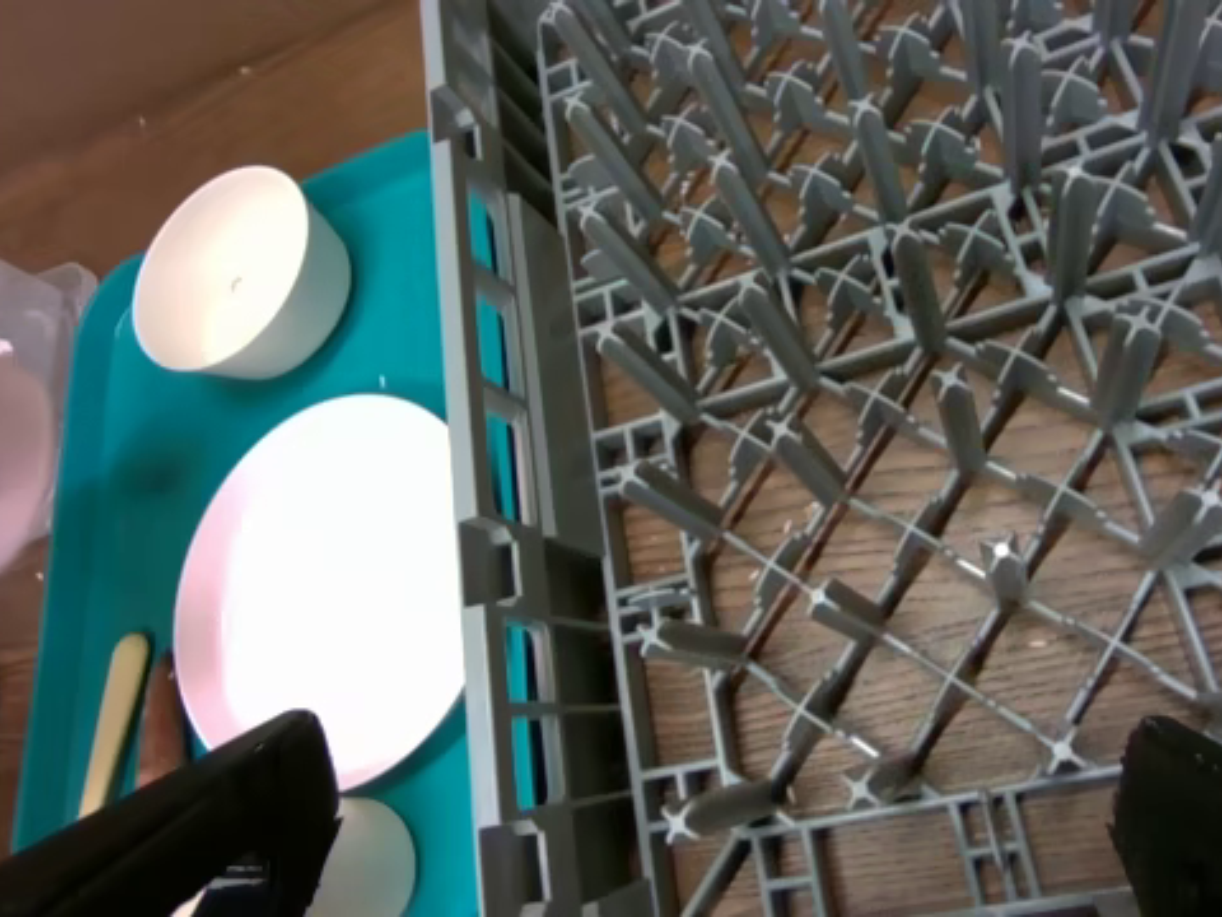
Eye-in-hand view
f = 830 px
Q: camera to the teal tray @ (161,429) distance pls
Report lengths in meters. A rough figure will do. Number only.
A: 0.49
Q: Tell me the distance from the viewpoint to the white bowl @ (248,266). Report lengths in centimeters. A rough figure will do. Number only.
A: 47
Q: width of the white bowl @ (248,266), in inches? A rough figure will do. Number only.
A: 5
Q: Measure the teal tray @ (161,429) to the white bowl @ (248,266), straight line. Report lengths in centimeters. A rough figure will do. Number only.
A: 11
